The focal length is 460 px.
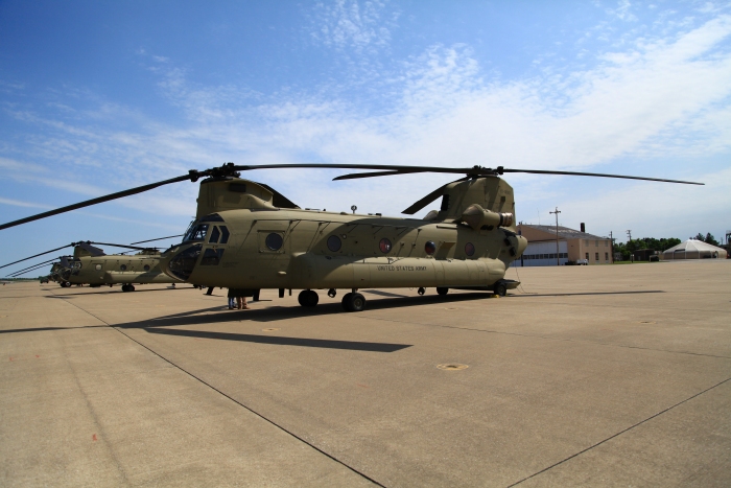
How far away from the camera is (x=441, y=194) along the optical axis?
18.4m

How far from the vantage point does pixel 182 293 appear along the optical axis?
28.3 metres

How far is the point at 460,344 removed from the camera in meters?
7.91

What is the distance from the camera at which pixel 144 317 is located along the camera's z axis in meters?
14.1

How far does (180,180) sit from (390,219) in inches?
273

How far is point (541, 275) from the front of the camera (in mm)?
35969

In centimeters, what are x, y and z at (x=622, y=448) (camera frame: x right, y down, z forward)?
(198, 157, 352)

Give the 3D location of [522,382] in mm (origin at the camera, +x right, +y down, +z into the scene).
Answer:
(1852, 1636, 5391)

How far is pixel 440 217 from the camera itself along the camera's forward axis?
18.4m

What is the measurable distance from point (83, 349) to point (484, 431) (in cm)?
775

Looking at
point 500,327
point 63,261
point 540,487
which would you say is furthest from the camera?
point 63,261

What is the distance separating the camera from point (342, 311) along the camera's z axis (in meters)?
14.2

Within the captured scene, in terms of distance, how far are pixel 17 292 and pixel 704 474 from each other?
52.8 metres

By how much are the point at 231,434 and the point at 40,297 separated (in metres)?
32.5

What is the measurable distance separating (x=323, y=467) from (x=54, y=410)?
3.37 meters

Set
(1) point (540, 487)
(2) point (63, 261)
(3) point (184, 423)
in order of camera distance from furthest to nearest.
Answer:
(2) point (63, 261)
(3) point (184, 423)
(1) point (540, 487)

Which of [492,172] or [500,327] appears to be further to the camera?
[492,172]

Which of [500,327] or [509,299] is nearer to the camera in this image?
[500,327]

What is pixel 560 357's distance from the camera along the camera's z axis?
21.6 ft

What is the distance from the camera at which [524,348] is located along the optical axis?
7320 mm

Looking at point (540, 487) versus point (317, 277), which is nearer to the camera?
point (540, 487)

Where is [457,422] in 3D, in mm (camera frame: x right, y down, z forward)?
(848, 1639, 4199)

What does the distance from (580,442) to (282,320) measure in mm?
9518
